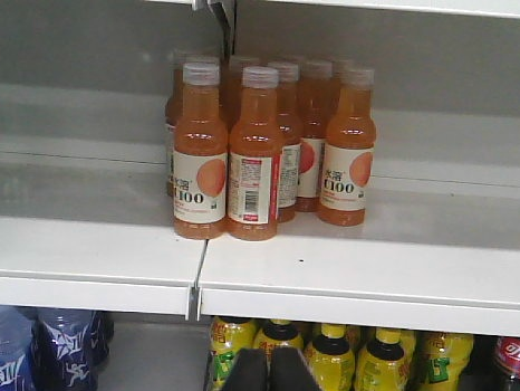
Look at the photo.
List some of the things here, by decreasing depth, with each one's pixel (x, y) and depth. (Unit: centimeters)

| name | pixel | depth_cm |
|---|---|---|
| orange juice bottle | [174, 104] | 72.9 |
| orange juice bottle | [339, 66] | 72.1 |
| yellow bottle | [275, 333] | 71.8 |
| orange juice bottle | [314, 88] | 70.8 |
| orange juice bottle | [352, 131] | 68.9 |
| orange juice bottle | [289, 122] | 66.4 |
| orange juice bottle | [232, 99] | 64.4 |
| orange juice bottle | [257, 139] | 62.5 |
| orange juice bottle | [201, 136] | 61.8 |

